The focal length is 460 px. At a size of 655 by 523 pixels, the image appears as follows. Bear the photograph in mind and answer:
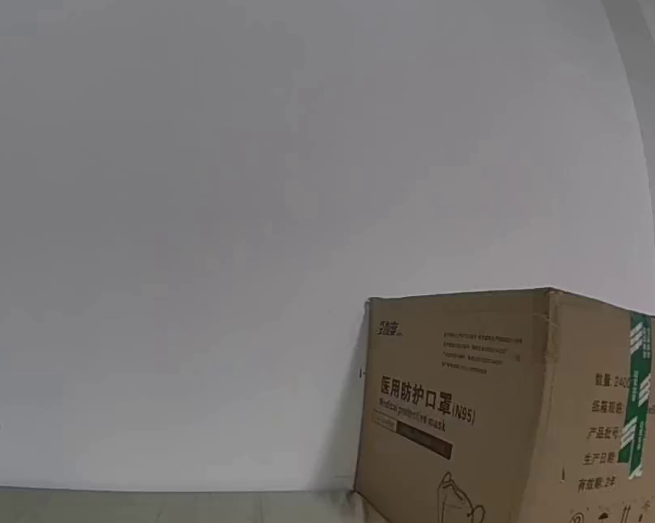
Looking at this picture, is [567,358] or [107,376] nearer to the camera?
[567,358]

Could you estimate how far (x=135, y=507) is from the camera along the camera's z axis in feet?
2.67

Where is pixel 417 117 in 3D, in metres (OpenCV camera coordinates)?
(0.271, -0.414, 1.322)

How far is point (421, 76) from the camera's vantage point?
4.420 ft

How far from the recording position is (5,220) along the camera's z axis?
0.90 m

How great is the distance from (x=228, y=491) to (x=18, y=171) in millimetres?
938

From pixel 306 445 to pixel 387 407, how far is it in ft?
0.76

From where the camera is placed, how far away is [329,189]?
1.20 metres

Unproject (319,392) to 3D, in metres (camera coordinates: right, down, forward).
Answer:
(-0.013, 0.319, 1.129)

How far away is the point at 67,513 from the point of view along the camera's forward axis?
2.336 ft

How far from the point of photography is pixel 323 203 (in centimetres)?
119.0

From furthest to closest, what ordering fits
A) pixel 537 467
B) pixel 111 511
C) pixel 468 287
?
pixel 468 287, pixel 111 511, pixel 537 467

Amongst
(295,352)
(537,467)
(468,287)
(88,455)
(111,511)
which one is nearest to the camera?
(537,467)

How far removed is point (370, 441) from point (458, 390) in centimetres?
37.2

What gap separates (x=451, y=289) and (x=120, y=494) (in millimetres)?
996

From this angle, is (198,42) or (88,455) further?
(198,42)

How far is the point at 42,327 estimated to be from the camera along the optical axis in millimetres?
899

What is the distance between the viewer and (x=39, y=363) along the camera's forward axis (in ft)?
2.90

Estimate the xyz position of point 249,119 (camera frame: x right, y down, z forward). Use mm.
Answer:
(-173, -361, 1154)

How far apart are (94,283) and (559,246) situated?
136.0 cm

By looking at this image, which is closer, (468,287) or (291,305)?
(291,305)

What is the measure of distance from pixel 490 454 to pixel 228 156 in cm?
85.6

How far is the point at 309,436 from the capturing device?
1.10 metres
